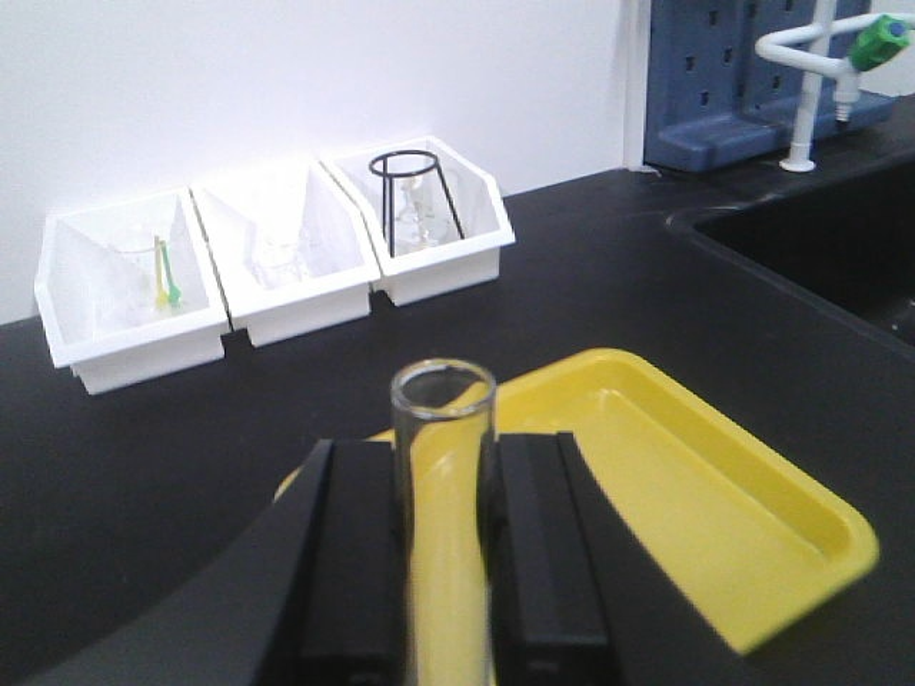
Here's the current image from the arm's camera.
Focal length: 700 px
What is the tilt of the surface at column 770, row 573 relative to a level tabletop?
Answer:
2 deg.
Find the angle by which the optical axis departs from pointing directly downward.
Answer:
55 deg.
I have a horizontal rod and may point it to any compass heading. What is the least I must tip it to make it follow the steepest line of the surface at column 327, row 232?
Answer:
79 deg.
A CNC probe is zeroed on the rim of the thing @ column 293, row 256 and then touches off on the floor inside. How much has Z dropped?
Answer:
4.1 in.
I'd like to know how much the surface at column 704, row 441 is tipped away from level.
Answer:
71 deg.
